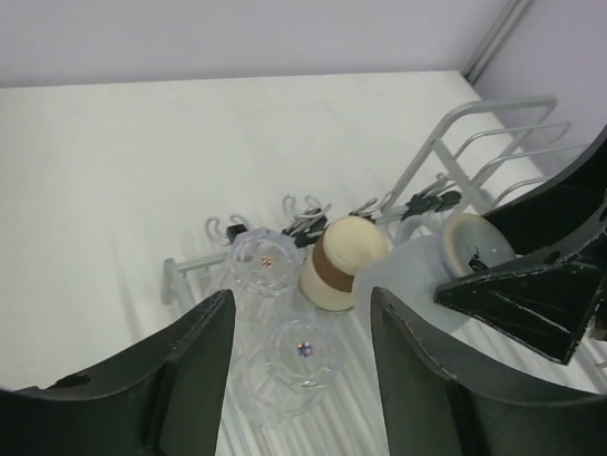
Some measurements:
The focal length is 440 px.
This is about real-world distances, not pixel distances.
How far would I have to move to get from pixel x=135, y=21 to pixel x=321, y=391 in a straight line? A rough figure will do. Answer: 0.53 m.
What's the depth of pixel x=211, y=117 in this frame? A rough figure will do. Answer: 0.64 m.
need distance pixel x=11, y=75 to pixel x=334, y=281
A rough figure will do. Answer: 0.51 m.
